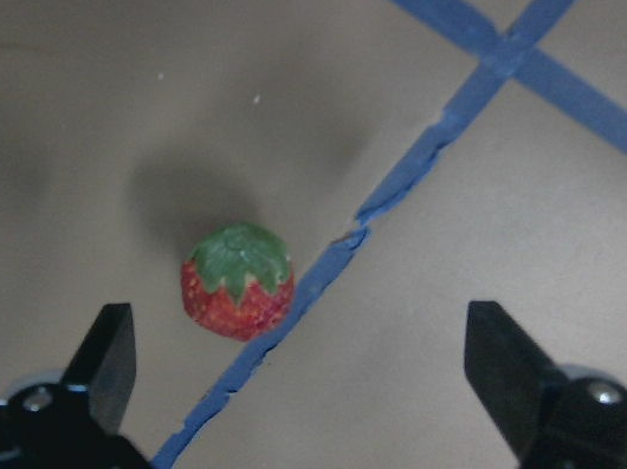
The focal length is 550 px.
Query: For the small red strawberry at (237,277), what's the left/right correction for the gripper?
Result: I'd say 1.7 cm to the left.
